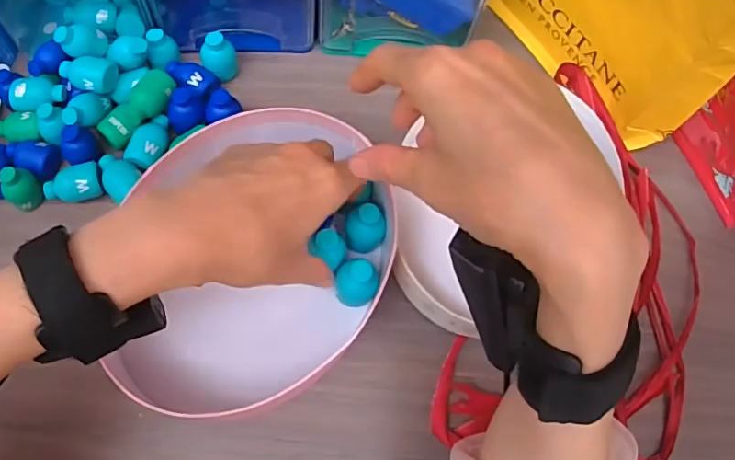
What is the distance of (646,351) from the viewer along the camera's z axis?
0.386 metres

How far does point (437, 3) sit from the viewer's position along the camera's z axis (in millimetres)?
387

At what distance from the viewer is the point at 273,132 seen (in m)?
0.345

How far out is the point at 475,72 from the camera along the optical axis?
19.6cm

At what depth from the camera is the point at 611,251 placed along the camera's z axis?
17.3 cm

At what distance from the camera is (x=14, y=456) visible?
302 mm

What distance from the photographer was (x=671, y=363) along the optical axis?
0.375 metres

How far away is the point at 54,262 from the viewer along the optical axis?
0.201 metres

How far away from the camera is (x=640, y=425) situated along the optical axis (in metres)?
0.372
